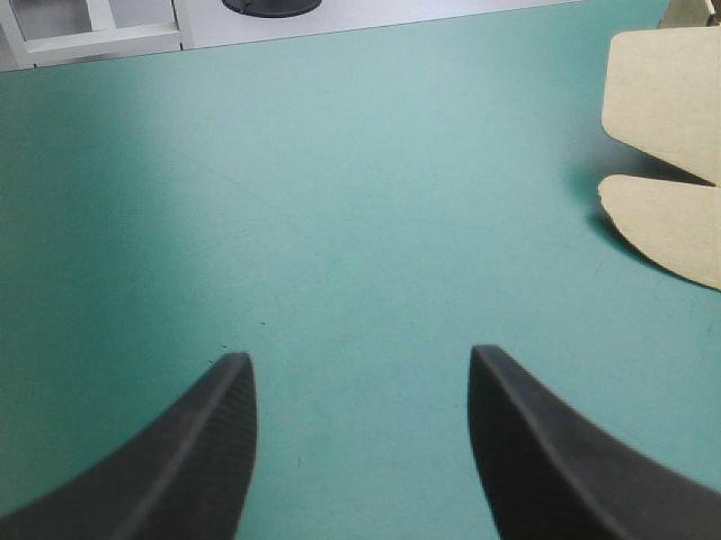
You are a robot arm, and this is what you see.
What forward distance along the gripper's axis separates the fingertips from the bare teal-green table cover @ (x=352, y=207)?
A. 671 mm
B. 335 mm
B
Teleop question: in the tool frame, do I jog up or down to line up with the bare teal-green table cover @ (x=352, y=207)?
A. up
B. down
B
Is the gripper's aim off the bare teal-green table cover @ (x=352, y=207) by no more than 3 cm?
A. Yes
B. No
B
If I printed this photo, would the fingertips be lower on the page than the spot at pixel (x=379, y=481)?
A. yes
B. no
B
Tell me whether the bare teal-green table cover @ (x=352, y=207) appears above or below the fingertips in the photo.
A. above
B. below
A
